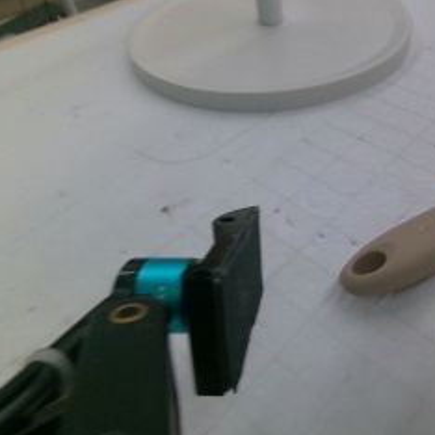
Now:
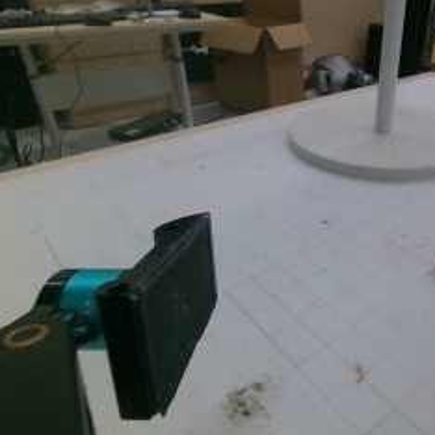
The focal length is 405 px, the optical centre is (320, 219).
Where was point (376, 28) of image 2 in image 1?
out of view
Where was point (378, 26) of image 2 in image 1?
out of view
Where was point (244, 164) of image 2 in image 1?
[53, 108]
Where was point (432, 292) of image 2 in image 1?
[331, 342]
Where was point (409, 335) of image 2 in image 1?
out of view
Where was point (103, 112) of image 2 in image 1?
out of view
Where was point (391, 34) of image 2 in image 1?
out of view
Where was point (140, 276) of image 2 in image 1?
on the gripper
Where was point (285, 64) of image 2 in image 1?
out of view
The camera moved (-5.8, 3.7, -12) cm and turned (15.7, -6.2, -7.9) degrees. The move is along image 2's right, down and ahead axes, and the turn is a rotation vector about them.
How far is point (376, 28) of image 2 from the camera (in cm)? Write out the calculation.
Same point in image 1: out of view, so can't triangulate
Depth ≈ 318.9 cm
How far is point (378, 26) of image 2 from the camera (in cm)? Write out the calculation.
Same point in image 1: out of view, so can't triangulate
Depth ≈ 317.0 cm
